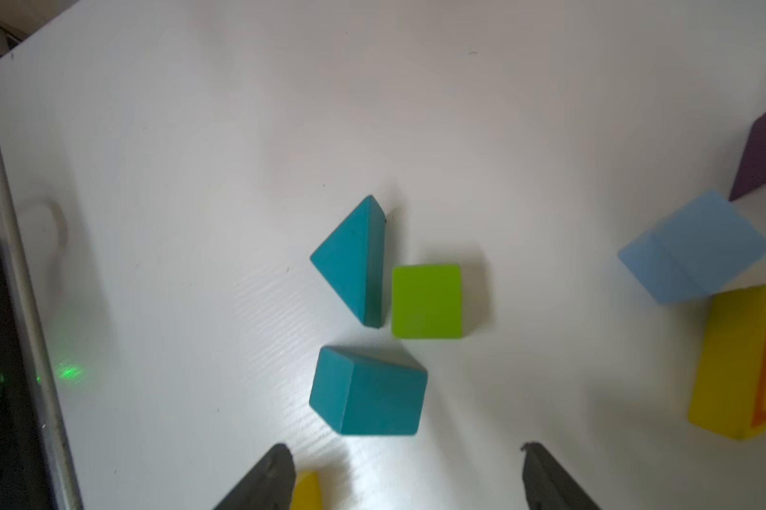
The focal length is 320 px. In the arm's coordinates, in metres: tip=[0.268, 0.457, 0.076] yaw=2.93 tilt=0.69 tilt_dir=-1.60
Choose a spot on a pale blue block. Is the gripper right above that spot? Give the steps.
Pale blue block: at (692, 249)
Going straight down, the gripper lands at: (420, 426)
Offset right in the image ≈ 0.109 m
Offset up in the image ≈ 0.067 m
Image right, in the arm's axes = (cos(yaw), sin(yaw)) = (cos(2.93), sin(2.93)) = (-0.978, 0.210)
Image up, in the arm's axes = (-sin(yaw), cos(yaw)) = (-0.210, -0.978)
Move = offset right × image right + offset up × image up = 0.109 × (-0.978, 0.210) + 0.067 × (-0.210, -0.978) = (-0.121, -0.043) m
Goal = tip + move = (0.268, 0.457) + (-0.121, -0.043) = (0.147, 0.414) m
Length of the move = √((-0.121)² + (-0.043)²) = 0.128 m
Lined up (within 0.02 m)? 0.128 ≥ 0.02, so no
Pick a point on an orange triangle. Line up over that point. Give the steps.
Orange triangle: at (756, 362)
Going straight down, the gripper lands at: (420, 426)
Offset right in the image ≈ 0.125 m
Offset up in the image ≈ 0.027 m
Image right, in the arm's axes = (cos(yaw), sin(yaw)) = (cos(2.93), sin(2.93)) = (-0.978, 0.210)
Image up, in the arm's axes = (-sin(yaw), cos(yaw)) = (-0.210, -0.978)
Move = offset right × image right + offset up × image up = 0.125 × (-0.978, 0.210) + 0.027 × (-0.210, -0.978) = (-0.128, 0.000) m
Goal = tip + move = (0.268, 0.457) + (-0.128, 0.000) = (0.140, 0.457) m
Length of the move = √((-0.128)² + 0.000²) = 0.128 m
Already lined up (within 0.02 m)? 0.128 ≥ 0.02, so no
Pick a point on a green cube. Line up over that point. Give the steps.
Green cube: at (426, 300)
Going straight down, the gripper lands at: (420, 426)
Offset right in the image ≈ 0.005 m
Offset up in the image ≈ 0.050 m
Image right, in the arm's axes = (cos(yaw), sin(yaw)) = (cos(2.93), sin(2.93)) = (-0.978, 0.210)
Image up, in the arm's axes = (-sin(yaw), cos(yaw)) = (-0.210, -0.978)
Move = offset right × image right + offset up × image up = 0.005 × (-0.978, 0.210) + 0.050 × (-0.210, -0.978) = (-0.015, -0.048) m
Goal = tip + move = (0.268, 0.457) + (-0.015, -0.048) = (0.253, 0.409) m
Length of the move = √((-0.015)² + (-0.048)²) = 0.050 m
Already lined up (within 0.02 m)? 0.050 ≥ 0.02, so no
